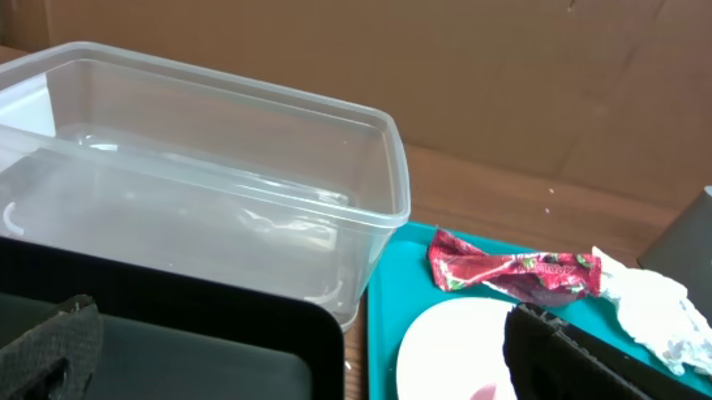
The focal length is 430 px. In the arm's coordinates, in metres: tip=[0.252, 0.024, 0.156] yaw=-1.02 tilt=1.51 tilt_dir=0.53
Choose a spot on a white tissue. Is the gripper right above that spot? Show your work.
White tissue: at (659, 317)
Where the gripper would land: below the image
Offset right in the image ≈ 0.328 m
Offset up in the image ≈ 0.173 m
Image right, in the arm's axes = (cos(yaw), sin(yaw)) = (cos(-1.02), sin(-1.02)) = (0.523, -0.852)
Image up, in the arm's axes = (-sin(yaw), cos(yaw)) = (0.852, 0.523)
Move = offset right * image right + offset up * image up = 0.328 * (0.523, -0.852) + 0.173 * (0.852, 0.523) = (0.319, -0.189) m
Goal = tip + move = (0.252, 0.024) + (0.319, -0.189) = (0.571, -0.165) m
Length of the move = sqrt(0.319^2 + (-0.189)^2) = 0.371 m
Lined up (within 0.02 m)? 0.371 >= 0.02, so no
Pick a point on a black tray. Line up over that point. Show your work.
Black tray: at (213, 343)
Where the gripper would land: below the image
Offset right in the image ≈ -0.022 m
Offset up in the image ≈ 0.115 m
Image right, in the arm's axes = (cos(yaw), sin(yaw)) = (cos(-1.02), sin(-1.02)) = (0.523, -0.852)
Image up, in the arm's axes = (-sin(yaw), cos(yaw)) = (0.852, 0.523)
Move = offset right * image right + offset up * image up = -0.022 * (0.523, -0.852) + 0.115 * (0.852, 0.523) = (0.086, 0.079) m
Goal = tip + move = (0.252, 0.024) + (0.086, 0.079) = (0.338, 0.103) m
Length of the move = sqrt(0.086^2 + 0.079^2) = 0.117 m
Already lined up (within 0.02 m)? 0.117 >= 0.02, so no
